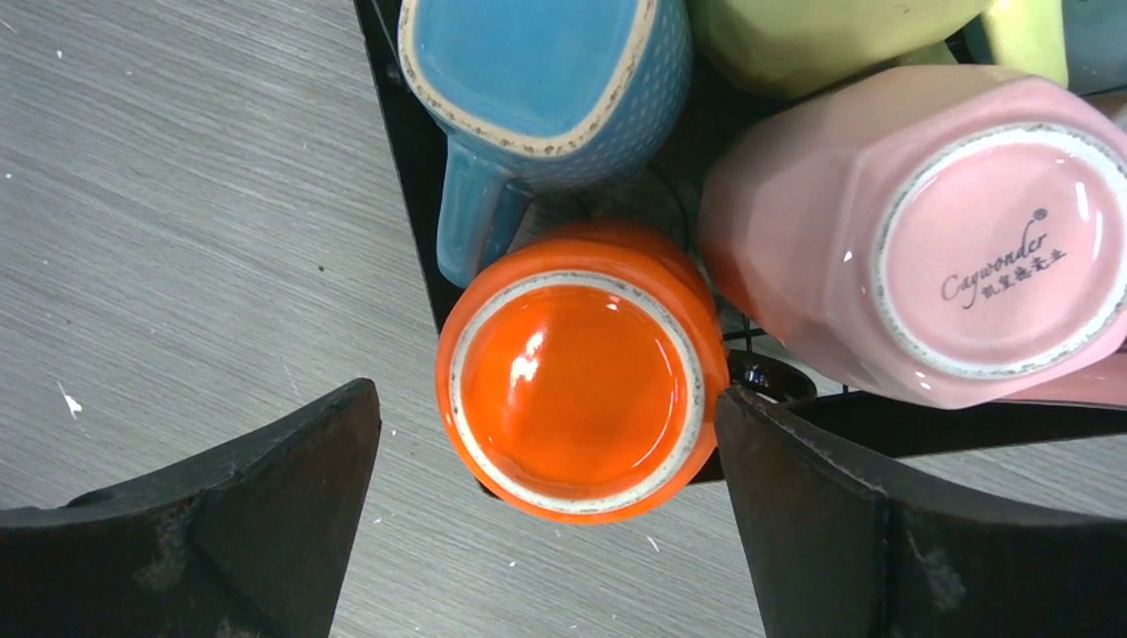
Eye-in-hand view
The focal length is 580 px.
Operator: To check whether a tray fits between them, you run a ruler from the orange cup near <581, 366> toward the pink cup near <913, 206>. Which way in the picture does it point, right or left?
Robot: right
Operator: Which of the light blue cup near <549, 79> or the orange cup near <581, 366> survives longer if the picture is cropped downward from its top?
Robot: the orange cup
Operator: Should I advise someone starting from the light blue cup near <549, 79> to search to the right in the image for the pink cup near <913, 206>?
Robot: yes
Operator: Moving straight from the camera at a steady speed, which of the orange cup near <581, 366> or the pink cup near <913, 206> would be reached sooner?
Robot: the pink cup
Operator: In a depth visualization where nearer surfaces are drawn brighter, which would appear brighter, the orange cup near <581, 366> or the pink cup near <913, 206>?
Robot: the pink cup
